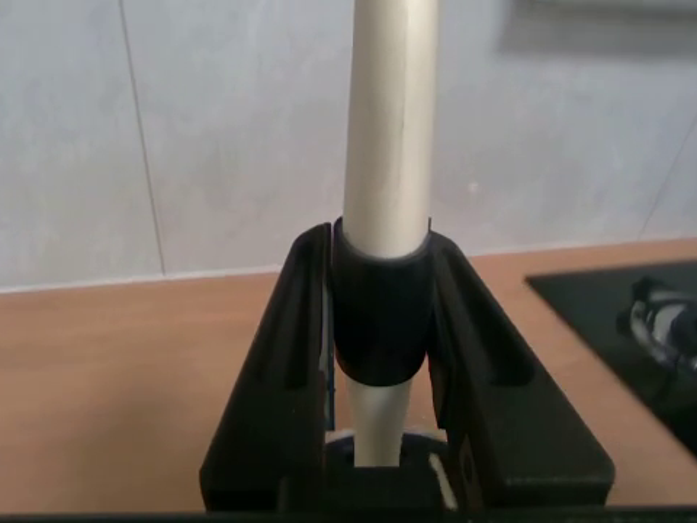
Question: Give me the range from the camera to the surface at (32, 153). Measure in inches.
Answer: 20.3 inches

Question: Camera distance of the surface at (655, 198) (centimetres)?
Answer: 85.7 centimetres

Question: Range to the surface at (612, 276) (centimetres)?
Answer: 74.5 centimetres

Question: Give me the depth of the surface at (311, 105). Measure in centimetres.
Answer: 57.8 centimetres

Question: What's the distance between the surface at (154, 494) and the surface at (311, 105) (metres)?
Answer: 0.447 metres

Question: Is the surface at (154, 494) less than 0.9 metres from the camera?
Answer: yes

